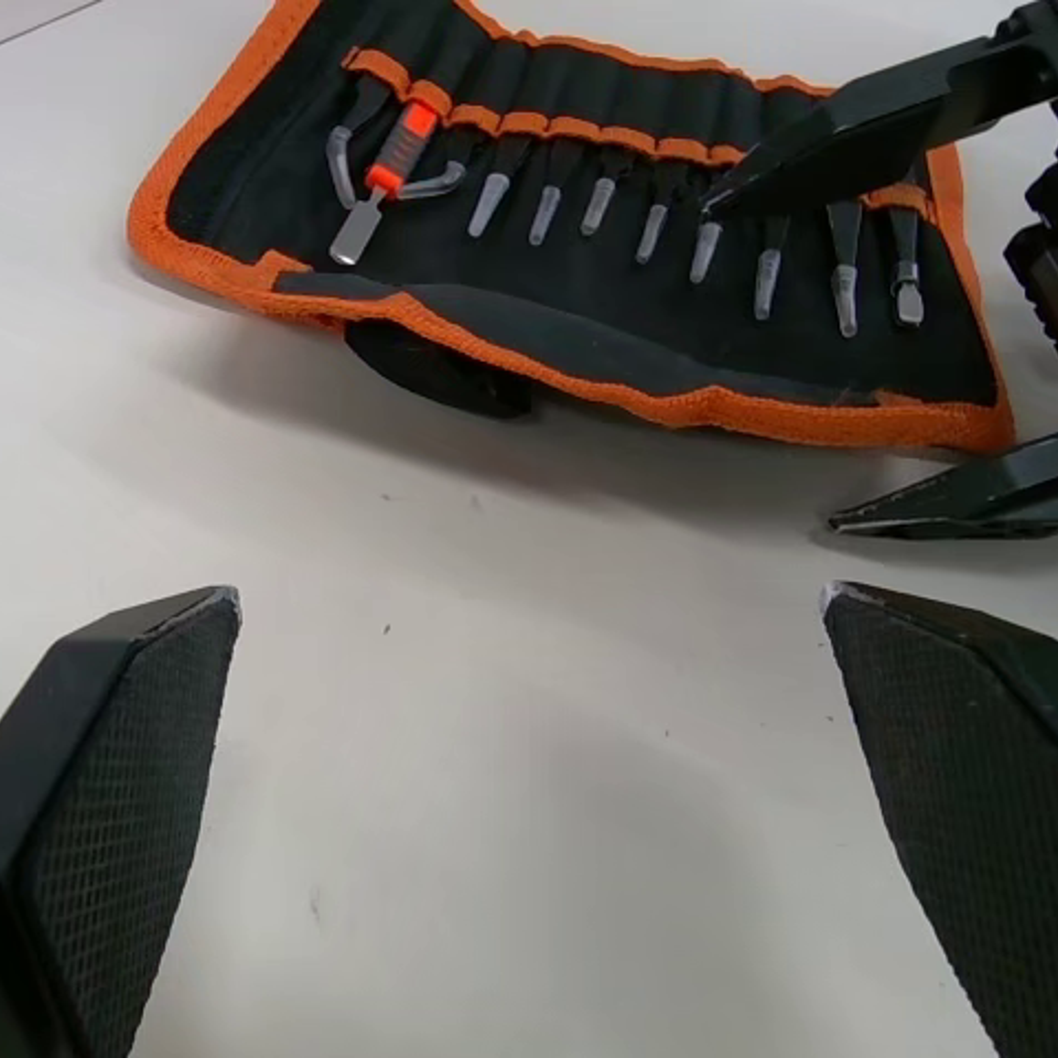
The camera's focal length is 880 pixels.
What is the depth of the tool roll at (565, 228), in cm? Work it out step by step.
Physical span ~ 20.9 cm
Edge pixels: (178, 137), (984, 327)
Span in pixels = sqrt((984 - 178)**2 + (327 - 137)**2) = 828 px
Distance = focal length * physical span / span in pixels = 880 * 20.9 / 828 = 22.2 cm
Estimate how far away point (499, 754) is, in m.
0.146
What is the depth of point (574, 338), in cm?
17.2
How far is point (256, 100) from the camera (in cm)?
23.3
